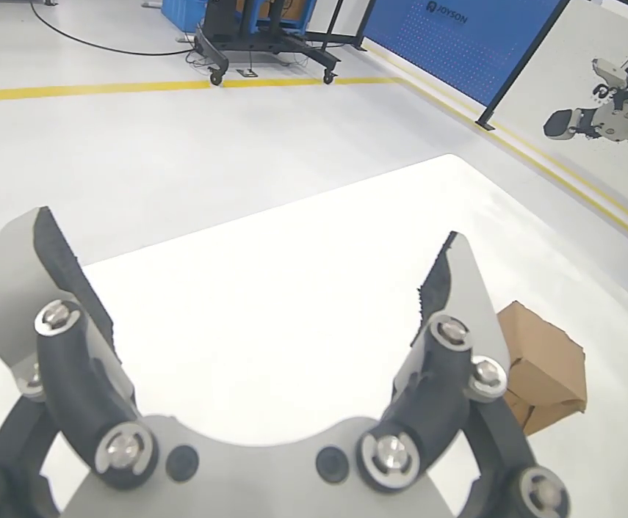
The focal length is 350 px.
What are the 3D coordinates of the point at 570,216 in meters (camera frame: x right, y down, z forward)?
(1.651, -0.281, 2.435)

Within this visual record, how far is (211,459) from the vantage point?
62mm

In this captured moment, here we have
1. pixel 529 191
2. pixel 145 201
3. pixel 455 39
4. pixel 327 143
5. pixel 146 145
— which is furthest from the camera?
pixel 455 39

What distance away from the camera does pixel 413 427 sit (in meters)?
0.074

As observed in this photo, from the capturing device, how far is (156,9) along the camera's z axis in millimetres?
2519

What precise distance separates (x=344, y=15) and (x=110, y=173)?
3.049 m

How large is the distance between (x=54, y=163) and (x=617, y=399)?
1555 millimetres

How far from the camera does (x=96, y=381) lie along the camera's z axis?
7.0 cm

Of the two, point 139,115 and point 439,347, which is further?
point 139,115

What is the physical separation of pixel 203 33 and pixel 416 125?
1618mm

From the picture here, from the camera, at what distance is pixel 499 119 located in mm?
3036

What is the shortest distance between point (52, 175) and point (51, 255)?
1341 millimetres

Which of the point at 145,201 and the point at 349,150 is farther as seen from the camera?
the point at 349,150

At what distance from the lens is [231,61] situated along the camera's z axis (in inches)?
89.01

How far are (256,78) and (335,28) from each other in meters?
1.582

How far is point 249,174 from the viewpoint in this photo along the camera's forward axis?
1501 mm

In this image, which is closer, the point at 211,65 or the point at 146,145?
the point at 146,145

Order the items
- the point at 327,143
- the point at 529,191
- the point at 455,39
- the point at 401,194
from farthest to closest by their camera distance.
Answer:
1. the point at 455,39
2. the point at 529,191
3. the point at 327,143
4. the point at 401,194

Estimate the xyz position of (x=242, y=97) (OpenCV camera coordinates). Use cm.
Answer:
(-41.5, -96.2, 196.8)

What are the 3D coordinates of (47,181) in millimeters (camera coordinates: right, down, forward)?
(-915, -259, 1061)

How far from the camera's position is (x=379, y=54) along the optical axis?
3.553 meters

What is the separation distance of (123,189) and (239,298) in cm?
107.3

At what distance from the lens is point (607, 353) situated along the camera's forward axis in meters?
0.546
